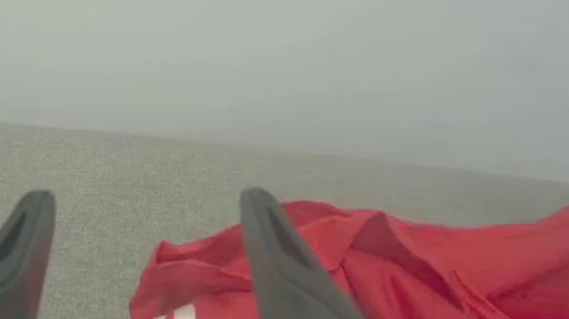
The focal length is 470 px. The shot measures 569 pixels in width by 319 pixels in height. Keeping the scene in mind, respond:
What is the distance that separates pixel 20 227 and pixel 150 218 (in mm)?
225

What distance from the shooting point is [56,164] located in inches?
12.97

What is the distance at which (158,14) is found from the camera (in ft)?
1.77

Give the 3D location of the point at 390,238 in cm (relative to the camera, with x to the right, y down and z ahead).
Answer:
(4.6, 3.6, 22.9)

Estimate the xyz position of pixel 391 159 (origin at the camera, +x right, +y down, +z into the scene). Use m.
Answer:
(0.147, -0.001, 0.733)

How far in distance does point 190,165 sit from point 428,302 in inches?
8.64

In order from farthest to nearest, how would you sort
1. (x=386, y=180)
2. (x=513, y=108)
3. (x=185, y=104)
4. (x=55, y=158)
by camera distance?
(x=513, y=108) > (x=185, y=104) > (x=386, y=180) > (x=55, y=158)

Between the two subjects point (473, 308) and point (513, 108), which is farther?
point (513, 108)

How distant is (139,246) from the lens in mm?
272

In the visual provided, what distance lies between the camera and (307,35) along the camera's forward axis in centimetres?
60.3

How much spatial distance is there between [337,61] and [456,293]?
0.45 meters

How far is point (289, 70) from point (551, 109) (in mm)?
385

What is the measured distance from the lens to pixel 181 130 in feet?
2.04

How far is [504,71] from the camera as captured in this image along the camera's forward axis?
2.304ft

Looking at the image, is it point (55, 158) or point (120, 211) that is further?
point (55, 158)

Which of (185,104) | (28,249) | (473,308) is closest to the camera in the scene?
(28,249)

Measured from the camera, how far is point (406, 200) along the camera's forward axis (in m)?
0.42

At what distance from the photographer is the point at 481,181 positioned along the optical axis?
1.669 ft

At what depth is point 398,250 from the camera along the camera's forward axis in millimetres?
229

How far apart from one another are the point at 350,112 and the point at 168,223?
0.42 meters

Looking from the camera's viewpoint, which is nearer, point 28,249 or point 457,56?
point 28,249

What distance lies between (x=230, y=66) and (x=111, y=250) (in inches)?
14.84

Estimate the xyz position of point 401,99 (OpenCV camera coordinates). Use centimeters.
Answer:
(15.1, -8.0, 68.6)
